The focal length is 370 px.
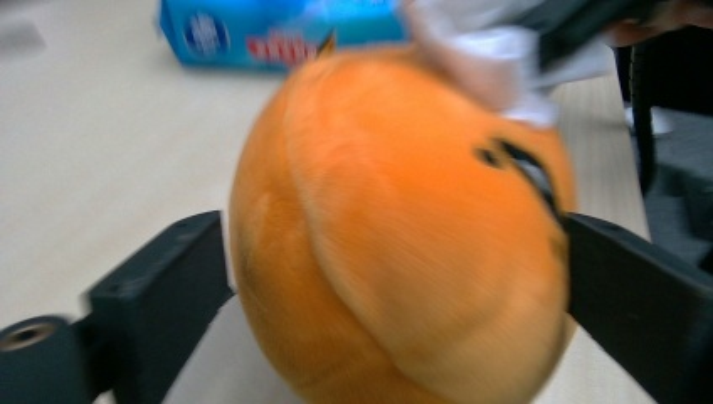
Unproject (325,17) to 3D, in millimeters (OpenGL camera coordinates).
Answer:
(-22, 130, -256)

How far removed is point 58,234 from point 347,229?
0.19m

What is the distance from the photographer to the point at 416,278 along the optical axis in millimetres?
71

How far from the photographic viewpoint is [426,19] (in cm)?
9.1

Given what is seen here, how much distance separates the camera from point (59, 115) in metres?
0.26

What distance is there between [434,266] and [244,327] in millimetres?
114

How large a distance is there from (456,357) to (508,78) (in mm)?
68

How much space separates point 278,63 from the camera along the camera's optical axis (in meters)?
0.28

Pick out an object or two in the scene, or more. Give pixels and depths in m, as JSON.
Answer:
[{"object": "plush", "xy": [396, 228], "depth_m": 0.071}]

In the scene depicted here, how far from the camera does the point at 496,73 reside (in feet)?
0.30

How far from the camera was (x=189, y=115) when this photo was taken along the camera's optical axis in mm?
258

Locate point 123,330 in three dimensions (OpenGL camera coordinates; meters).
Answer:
(-0.037, -0.020, -0.057)

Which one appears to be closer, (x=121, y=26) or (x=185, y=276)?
(x=185, y=276)

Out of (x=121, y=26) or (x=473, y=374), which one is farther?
(x=121, y=26)

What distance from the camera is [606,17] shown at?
0.10m

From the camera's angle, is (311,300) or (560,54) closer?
(311,300)

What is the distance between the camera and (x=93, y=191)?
206 mm

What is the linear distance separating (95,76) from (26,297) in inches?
8.00
